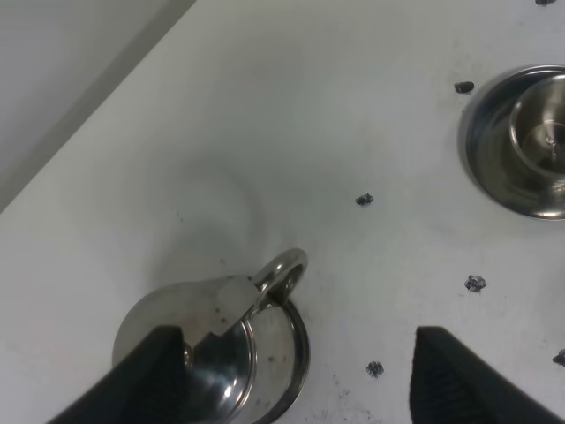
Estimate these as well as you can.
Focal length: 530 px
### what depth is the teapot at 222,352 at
25.2 cm

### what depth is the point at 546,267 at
31.3 cm

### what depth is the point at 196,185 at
37.7 cm

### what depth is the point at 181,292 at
26.9 cm

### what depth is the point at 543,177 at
29.4 cm

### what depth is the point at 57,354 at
37.9 cm

